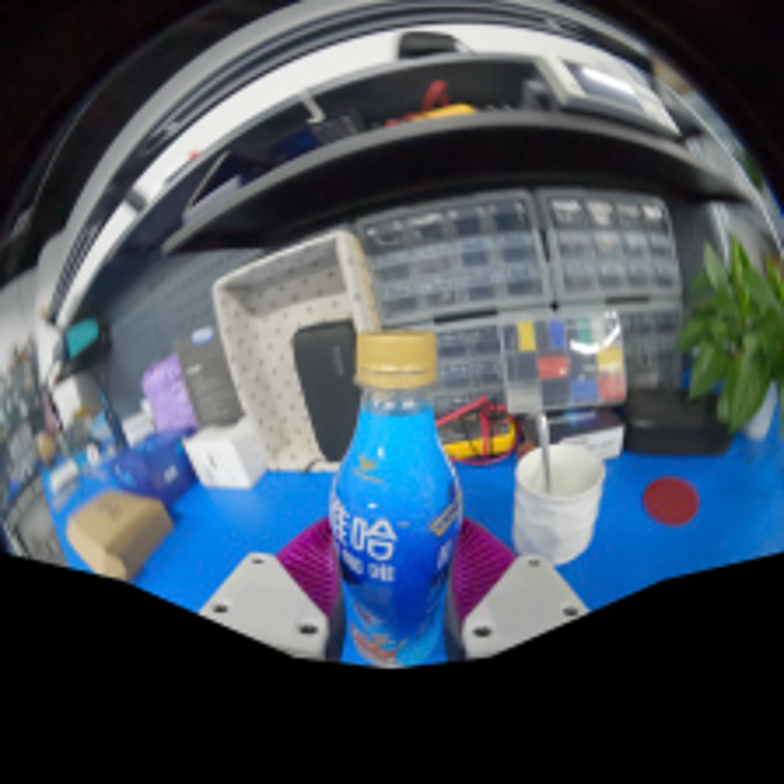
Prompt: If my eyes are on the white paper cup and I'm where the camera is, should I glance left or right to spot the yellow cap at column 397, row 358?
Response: Left

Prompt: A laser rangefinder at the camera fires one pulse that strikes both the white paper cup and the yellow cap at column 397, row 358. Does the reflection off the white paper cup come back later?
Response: Yes

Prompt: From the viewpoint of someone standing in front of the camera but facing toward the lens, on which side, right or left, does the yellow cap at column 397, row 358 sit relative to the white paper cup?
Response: Right

